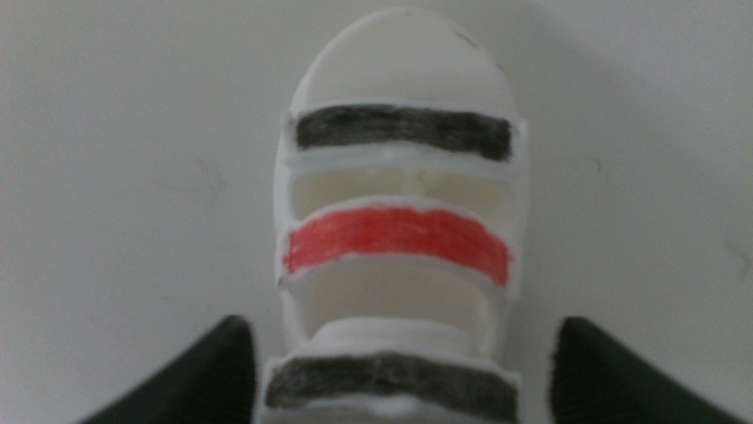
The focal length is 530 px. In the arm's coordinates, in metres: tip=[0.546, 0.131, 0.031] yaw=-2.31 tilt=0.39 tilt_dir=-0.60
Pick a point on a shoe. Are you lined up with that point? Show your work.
Shoe: at (399, 237)
Going straight down, the gripper lands at: (406, 352)
Error right in the picture ≈ -0.001 m
Error up in the picture ≈ 0.026 m
Picture right, in the arm's axes = (cos(yaw), sin(yaw)) = (cos(-2.31), sin(-2.31)) = (-0.674, -0.739)
Picture up, in the arm's axes = (-sin(yaw), cos(yaw)) = (0.739, -0.674)
Move = error right × picture right + error up × picture up = -0.001 × (-0.674, -0.739) + 0.026 × (0.739, -0.674) = (0.020, -0.017) m
Goal = tip + move = (0.546, 0.131) + (0.020, -0.017) = (0.566, 0.114) m
Length of the move = √(0.020² + (-0.017)²) = 0.026 m
Lined up (within 0.02 m)? 0.026 ≥ 0.02, so no
